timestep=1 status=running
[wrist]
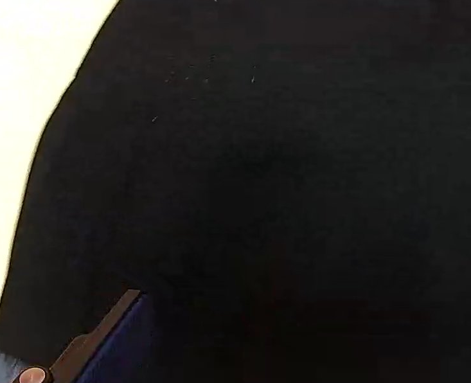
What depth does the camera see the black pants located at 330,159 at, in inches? 6.7
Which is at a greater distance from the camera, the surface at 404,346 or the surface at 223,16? surface at 223,16
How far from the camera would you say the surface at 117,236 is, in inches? 7.1
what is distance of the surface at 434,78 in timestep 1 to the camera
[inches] 7.1
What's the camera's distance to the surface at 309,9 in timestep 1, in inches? 9.2
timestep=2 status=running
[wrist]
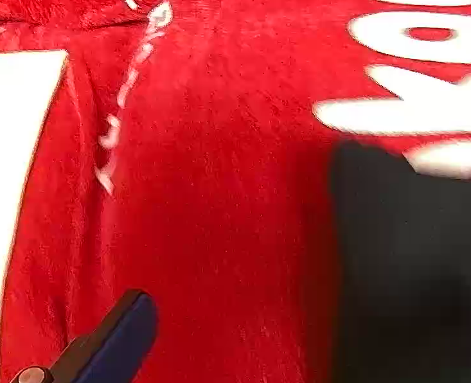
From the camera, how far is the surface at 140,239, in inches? 9.1
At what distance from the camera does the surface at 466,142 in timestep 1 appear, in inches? 6.4
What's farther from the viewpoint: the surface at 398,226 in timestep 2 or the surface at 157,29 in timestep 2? surface at 157,29 in timestep 2
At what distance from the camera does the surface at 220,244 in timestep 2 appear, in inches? 8.5
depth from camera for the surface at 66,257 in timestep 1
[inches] 7.1
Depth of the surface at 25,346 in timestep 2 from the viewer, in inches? 8.4
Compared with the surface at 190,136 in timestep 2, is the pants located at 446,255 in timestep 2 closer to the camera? Yes.
